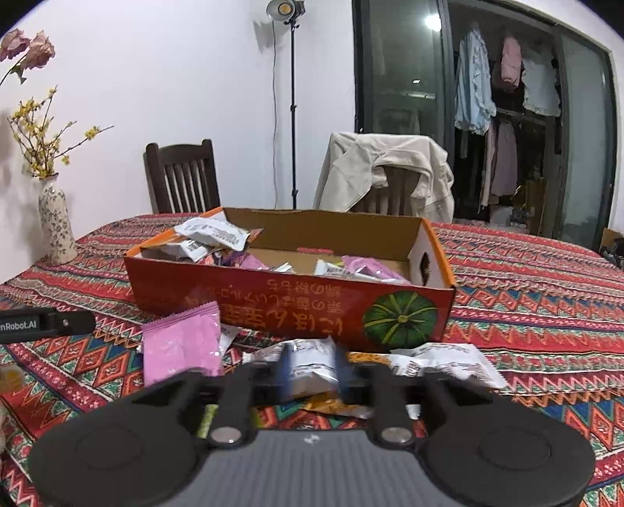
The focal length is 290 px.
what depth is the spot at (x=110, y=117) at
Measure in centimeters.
59.8 cm
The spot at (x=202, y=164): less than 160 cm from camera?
yes
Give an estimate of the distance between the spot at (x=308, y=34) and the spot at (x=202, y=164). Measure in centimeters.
121.0 cm
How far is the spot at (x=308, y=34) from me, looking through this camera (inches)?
53.6 in
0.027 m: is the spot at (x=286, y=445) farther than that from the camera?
yes
